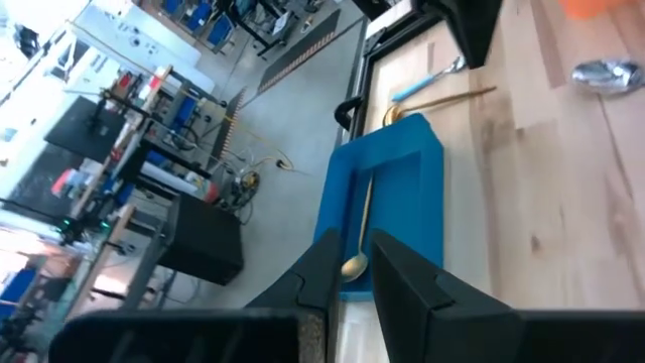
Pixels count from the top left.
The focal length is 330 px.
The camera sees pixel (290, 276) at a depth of 2.8 inches.
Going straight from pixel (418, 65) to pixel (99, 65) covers 217.5 inches.
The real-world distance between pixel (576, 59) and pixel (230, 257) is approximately 93.2 inches.
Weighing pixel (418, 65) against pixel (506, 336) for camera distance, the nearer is pixel (506, 336).
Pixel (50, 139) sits 95.5 inches from the camera.
